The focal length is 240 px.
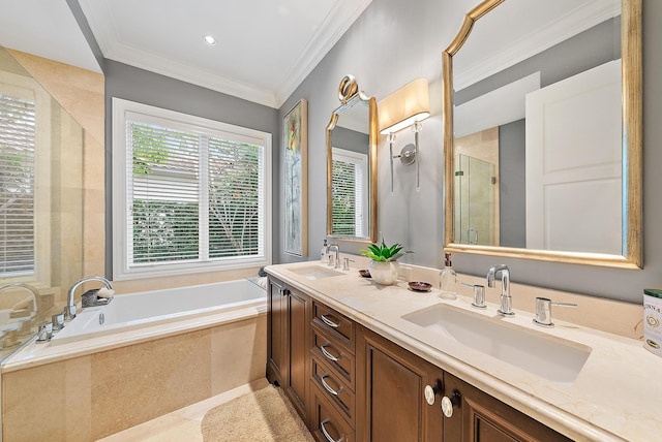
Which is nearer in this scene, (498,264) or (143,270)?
(498,264)

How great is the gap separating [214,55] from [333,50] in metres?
1.21

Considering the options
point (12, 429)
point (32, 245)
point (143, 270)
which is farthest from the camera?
point (143, 270)

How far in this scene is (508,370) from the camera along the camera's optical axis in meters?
0.55

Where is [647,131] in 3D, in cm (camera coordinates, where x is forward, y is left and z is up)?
(70, -92, 26)

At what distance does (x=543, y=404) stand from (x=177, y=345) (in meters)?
1.88

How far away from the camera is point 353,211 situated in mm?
1853

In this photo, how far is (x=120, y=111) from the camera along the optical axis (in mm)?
2307

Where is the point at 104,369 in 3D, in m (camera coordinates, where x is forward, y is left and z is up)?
(1.40, 1.32, -0.87)

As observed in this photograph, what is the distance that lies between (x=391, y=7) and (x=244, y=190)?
2305mm

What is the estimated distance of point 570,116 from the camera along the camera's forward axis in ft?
2.72

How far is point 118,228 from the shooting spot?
2305 mm

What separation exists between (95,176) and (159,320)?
158 cm

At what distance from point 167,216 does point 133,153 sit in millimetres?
686

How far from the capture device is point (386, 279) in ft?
4.18

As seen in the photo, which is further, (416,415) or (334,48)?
(334,48)

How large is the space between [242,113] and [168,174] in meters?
1.12

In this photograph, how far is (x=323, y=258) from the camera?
2078 mm

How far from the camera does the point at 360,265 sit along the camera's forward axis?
179cm

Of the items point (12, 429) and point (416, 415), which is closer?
point (416, 415)

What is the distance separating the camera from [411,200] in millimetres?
1426

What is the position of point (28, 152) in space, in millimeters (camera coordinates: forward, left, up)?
(1647, 2072, 471)

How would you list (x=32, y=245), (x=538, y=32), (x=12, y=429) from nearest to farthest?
(x=538, y=32) < (x=12, y=429) < (x=32, y=245)
